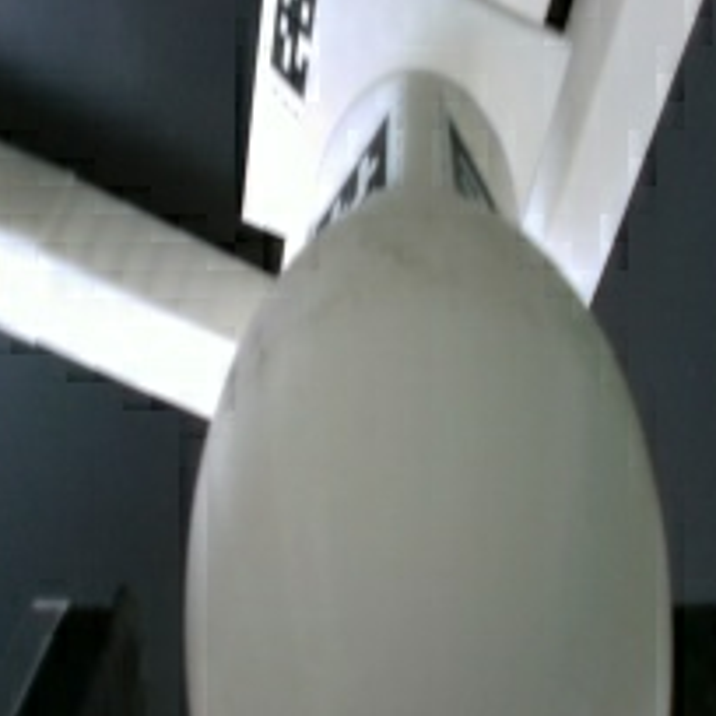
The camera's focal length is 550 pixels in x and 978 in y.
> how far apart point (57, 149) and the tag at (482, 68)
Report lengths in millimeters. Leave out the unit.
147
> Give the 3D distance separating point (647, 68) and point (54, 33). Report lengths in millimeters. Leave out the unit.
183
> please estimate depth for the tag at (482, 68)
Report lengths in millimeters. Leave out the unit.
138
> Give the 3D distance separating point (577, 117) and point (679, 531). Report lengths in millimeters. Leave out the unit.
146
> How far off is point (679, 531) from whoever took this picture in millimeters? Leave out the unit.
253
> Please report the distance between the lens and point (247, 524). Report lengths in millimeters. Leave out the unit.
67
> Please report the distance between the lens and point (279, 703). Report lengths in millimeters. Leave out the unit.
63
